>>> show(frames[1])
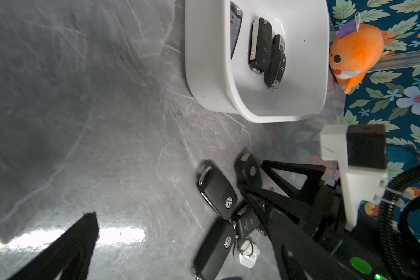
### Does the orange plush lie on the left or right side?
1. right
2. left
1

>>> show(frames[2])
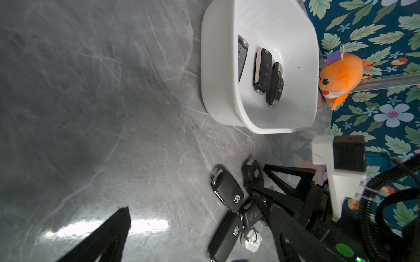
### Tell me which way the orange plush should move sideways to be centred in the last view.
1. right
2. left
2

